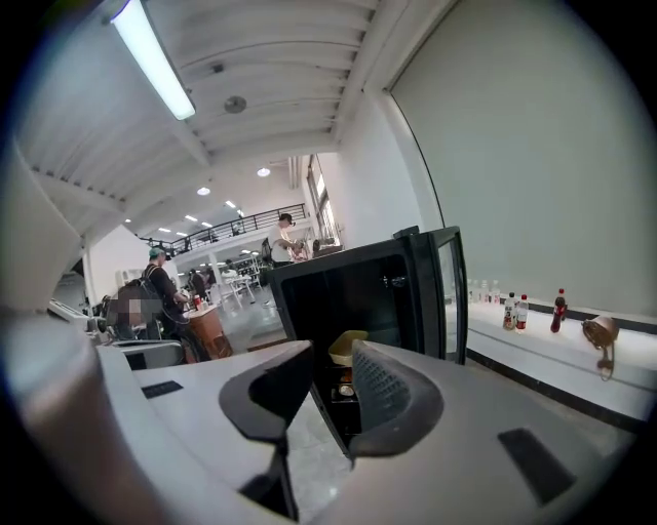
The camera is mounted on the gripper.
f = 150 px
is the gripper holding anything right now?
no, its jaws are open with nothing gripped between them.
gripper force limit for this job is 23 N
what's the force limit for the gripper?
23 N
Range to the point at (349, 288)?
Approx. 0.69m
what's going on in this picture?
a gripper's view of a big bright indoor space, with a black box-like appliance standing open, some bottles on a white ledge and a few people in the background.
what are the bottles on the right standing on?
they're standing on a white ledge along the wall.
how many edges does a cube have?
a cube has 12 edges.
